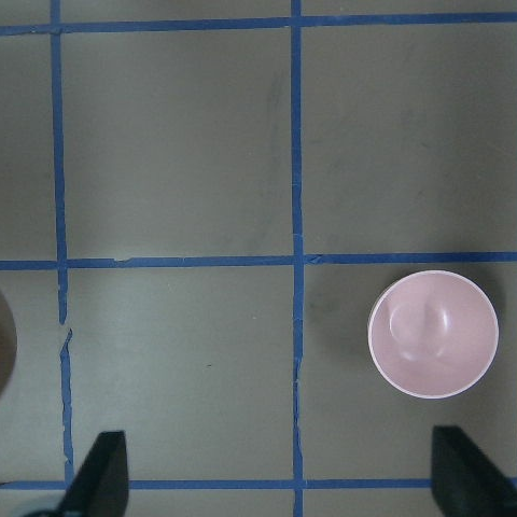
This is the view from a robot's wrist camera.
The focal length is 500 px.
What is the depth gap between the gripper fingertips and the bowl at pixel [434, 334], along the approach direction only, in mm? 349 millimetres.
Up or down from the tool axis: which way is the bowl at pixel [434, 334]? Down.
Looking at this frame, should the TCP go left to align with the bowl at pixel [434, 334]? no
